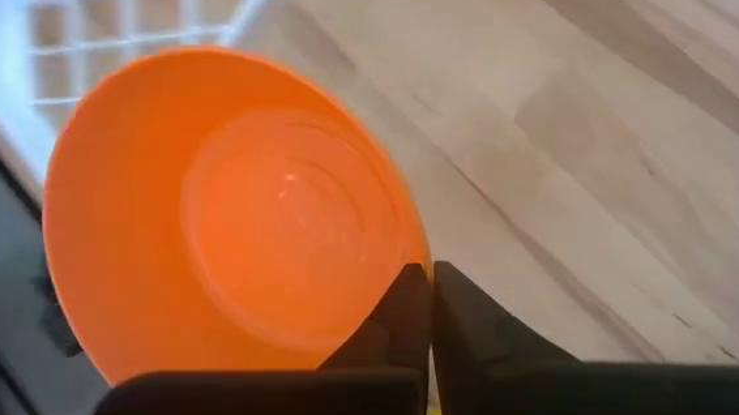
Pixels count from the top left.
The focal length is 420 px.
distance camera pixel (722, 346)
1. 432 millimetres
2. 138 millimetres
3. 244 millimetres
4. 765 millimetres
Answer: 3
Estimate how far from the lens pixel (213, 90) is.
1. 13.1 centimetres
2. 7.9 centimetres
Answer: 1
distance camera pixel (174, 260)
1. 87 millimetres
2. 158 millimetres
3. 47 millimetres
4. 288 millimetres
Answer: 2
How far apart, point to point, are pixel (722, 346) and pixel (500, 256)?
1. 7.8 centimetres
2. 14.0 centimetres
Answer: 2
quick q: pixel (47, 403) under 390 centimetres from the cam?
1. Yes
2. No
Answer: 1
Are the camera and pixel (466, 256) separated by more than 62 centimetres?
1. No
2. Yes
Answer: 1
